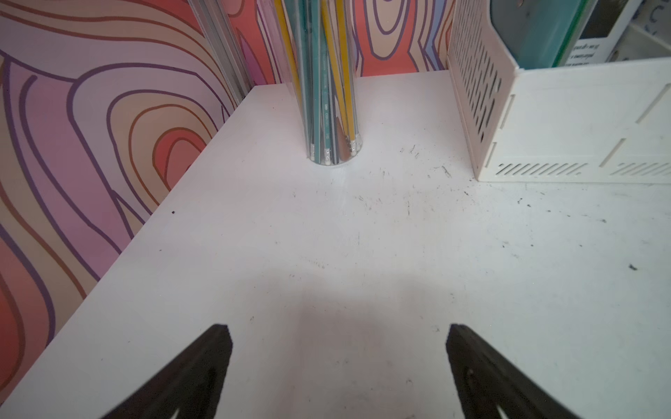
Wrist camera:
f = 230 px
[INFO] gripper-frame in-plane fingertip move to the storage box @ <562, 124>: 15.8 cm right, 6.2 cm up.
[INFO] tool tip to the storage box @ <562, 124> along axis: 10.7 cm.
